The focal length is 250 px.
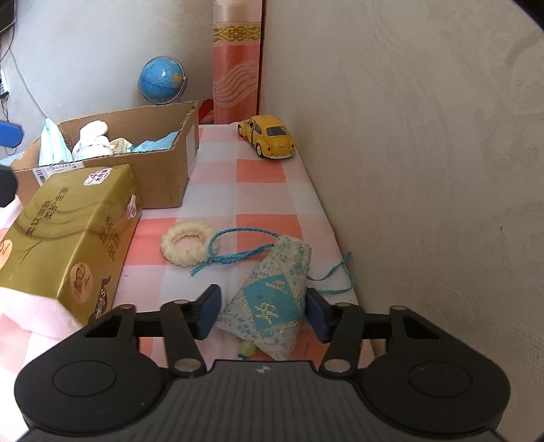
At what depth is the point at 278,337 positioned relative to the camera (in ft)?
0.43

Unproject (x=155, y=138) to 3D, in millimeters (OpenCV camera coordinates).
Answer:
(-147, -129, 303)

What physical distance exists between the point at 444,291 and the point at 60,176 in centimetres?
28.7

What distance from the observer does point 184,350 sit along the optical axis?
0.204 feet

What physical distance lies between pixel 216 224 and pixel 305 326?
117 millimetres

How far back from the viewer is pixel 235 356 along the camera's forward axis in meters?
0.14

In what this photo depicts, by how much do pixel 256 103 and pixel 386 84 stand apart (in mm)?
753

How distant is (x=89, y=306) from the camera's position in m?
0.12

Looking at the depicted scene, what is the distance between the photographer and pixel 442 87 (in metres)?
0.08

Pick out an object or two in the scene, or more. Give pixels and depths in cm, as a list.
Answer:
- checked cloth [260,170]: 29.6 cm
- embroidered pouch [275,299]: 14.2 cm
- gold tissue pack [68,224]: 12.6 cm
- globe [162,80]: 81.1 cm
- blue face mask [155,145]: 23.3 cm
- cardboard box [163,180]: 21.1 cm

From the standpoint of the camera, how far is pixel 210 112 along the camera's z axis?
3.181ft

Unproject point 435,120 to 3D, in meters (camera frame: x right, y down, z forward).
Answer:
(0.083, -0.055, 0.093)

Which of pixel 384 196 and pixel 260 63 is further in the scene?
pixel 260 63

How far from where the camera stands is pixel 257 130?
31.8 cm

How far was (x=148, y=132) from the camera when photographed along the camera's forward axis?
0.30 metres

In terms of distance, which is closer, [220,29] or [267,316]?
[267,316]

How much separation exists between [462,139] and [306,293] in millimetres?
119

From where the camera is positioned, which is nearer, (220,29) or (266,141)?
(266,141)
